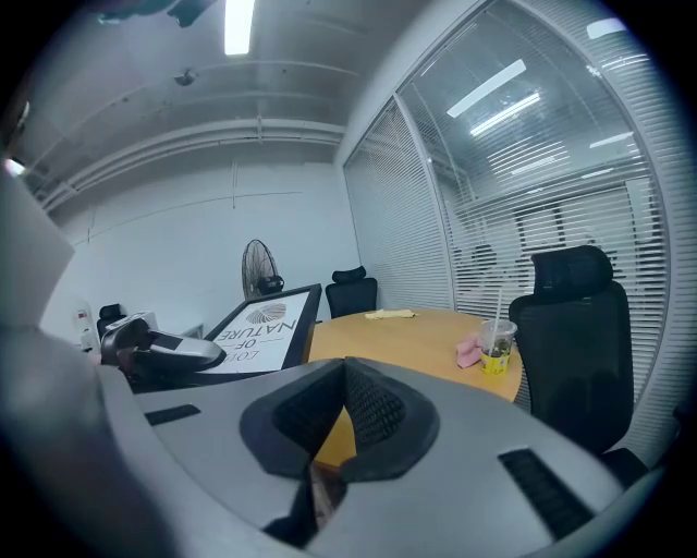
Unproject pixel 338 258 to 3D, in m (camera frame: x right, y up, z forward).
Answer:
(-0.102, 0.197, 1.962)

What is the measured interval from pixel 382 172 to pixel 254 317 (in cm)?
147.5

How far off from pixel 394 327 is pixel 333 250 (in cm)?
137.0

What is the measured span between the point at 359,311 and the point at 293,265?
2.953ft

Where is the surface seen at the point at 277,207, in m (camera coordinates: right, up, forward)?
(-0.818, 0.798, 1.781)

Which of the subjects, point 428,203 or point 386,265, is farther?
point 386,265

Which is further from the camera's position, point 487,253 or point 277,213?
point 277,213

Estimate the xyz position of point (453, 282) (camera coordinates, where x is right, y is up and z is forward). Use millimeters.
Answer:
(628, -44, 869)

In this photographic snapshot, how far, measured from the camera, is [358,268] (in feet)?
5.436

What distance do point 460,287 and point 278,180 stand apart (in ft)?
7.149

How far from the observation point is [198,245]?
1447mm

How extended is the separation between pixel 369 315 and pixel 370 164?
4.493 feet

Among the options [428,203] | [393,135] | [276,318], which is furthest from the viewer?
[393,135]

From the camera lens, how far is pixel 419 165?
91.4 cm

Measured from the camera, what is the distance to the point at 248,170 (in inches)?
65.77

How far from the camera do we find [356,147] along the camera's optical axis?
151.3 cm

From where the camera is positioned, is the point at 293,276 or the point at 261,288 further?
the point at 293,276

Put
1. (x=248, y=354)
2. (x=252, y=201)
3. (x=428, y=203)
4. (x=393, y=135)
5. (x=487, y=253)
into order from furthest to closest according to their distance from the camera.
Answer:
(x=252, y=201) → (x=393, y=135) → (x=428, y=203) → (x=487, y=253) → (x=248, y=354)

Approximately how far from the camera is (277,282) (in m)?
1.340

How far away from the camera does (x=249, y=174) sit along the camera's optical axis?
1675 mm

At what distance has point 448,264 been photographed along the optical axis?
0.875m

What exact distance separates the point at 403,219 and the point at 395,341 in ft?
2.952

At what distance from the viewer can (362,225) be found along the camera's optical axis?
1721mm
